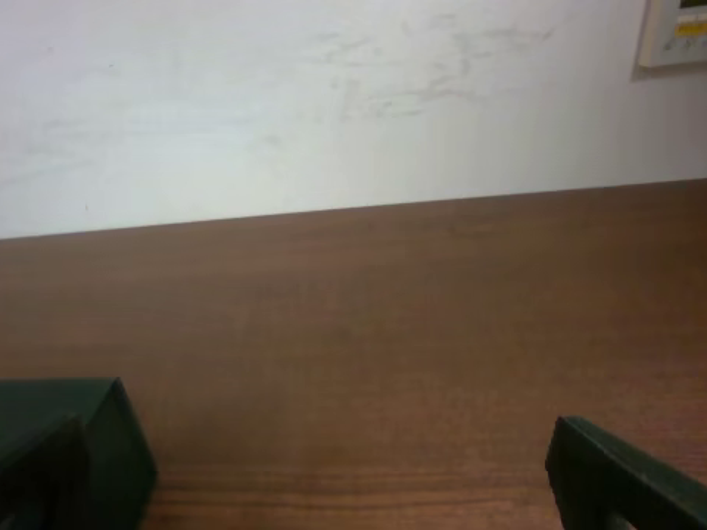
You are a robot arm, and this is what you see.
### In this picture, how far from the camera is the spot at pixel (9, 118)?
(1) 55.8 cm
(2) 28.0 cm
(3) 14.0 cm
1

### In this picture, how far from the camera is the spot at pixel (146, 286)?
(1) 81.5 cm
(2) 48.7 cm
2

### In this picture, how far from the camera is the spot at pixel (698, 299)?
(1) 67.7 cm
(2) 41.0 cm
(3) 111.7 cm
2

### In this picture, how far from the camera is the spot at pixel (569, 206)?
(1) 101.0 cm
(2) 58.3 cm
2

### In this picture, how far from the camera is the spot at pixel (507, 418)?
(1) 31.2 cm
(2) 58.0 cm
1

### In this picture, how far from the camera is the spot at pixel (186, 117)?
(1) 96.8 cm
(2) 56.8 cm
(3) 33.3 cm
2

